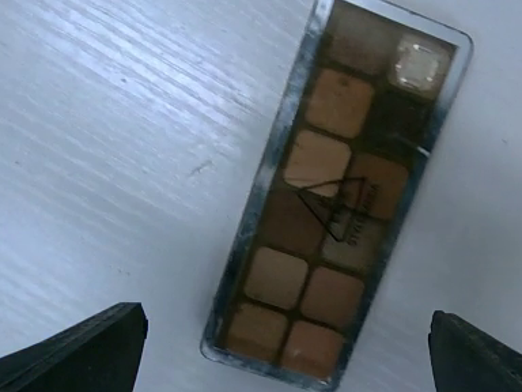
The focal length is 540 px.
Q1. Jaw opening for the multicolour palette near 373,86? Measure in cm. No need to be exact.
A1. About 5 cm, judging by the image.

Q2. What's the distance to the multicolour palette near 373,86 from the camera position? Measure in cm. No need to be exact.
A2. About 18 cm.

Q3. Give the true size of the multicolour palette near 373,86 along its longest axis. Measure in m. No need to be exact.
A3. 0.13 m.

